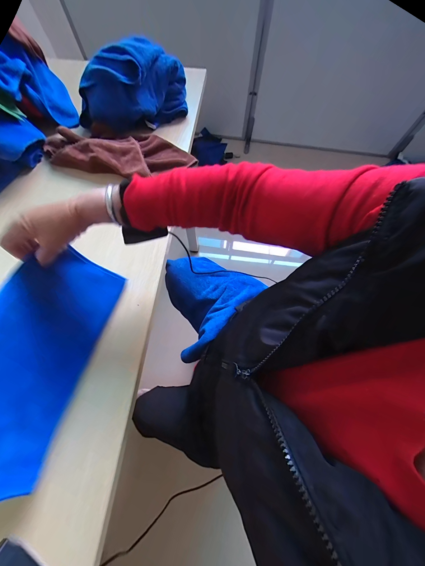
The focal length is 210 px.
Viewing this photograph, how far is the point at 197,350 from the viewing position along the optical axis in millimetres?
531

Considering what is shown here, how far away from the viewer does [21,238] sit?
11.33 inches

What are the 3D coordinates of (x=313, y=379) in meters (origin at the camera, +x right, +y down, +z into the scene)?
(0.090, 0.086, 0.191)

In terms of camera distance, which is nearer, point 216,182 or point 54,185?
point 216,182

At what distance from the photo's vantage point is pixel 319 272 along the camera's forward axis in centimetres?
19.7

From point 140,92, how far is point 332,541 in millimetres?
800

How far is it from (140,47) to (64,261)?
22.76 inches

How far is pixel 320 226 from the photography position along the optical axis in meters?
0.229

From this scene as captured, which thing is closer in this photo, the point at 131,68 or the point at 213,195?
the point at 213,195

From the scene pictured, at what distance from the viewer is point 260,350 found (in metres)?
0.212

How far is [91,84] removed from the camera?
0.539 meters

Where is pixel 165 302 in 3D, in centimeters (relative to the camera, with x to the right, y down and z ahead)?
(-17.6, 7.2, 79.7)

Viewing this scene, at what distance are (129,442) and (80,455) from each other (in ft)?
1.052

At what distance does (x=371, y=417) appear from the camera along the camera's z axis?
14.5cm

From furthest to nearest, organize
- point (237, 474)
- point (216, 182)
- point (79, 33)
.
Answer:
point (79, 33) → point (216, 182) → point (237, 474)

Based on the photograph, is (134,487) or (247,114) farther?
(247,114)

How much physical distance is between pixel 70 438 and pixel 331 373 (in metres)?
0.390

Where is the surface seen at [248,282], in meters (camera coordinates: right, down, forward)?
(0.096, -0.001, 0.577)

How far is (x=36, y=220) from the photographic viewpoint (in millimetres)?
278

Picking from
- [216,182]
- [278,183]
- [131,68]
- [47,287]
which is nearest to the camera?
[278,183]

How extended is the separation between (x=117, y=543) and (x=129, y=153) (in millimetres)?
878

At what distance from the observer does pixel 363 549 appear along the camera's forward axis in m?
0.108

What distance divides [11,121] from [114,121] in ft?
0.737
